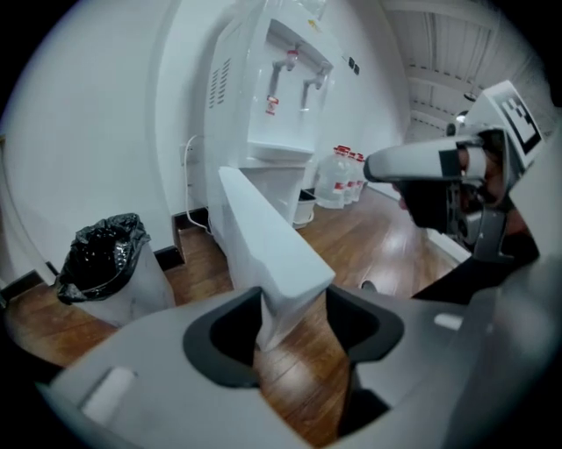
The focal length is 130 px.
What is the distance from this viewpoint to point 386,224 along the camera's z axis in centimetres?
107.7

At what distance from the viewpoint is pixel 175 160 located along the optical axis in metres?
0.440

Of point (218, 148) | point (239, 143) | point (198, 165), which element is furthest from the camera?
point (198, 165)

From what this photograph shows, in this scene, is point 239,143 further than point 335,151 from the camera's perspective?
No

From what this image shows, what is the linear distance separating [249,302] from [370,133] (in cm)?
225.9

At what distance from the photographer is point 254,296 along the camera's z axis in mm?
89

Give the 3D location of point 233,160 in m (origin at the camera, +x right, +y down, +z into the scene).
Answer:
(-0.110, -0.134, 0.252)

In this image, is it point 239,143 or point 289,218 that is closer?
point 239,143

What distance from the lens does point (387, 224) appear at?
1101 millimetres

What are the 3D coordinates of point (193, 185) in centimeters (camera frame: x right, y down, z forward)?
(-43.6, -18.0, 54.1)

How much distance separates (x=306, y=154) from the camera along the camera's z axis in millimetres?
342

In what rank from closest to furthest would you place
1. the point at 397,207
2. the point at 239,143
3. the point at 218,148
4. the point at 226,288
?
the point at 239,143 → the point at 218,148 → the point at 226,288 → the point at 397,207

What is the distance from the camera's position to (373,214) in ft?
4.014

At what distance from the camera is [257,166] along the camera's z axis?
0.928 ft

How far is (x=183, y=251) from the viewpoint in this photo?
1.637ft

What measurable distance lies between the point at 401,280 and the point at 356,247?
319 mm

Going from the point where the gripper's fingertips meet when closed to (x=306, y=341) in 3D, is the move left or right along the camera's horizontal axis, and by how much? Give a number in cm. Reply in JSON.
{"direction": "right", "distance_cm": 5.5}

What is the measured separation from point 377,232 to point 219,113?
45.63 inches

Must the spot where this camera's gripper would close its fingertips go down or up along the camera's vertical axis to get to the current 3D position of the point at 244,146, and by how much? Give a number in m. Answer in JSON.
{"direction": "up", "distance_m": 0.211}

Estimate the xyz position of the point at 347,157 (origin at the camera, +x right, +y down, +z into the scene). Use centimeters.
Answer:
(52.3, -56.0, 99.3)

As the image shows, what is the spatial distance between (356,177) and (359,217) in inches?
16.41

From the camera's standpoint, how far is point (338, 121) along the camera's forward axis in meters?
0.960

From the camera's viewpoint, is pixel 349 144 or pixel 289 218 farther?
pixel 349 144

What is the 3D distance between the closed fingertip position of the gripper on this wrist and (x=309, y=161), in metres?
0.388

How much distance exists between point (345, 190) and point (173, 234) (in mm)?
1284

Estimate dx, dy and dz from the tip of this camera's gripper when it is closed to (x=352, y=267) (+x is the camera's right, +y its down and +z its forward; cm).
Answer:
(31.9, 16.5, 47.6)

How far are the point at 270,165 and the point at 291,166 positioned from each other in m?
0.079
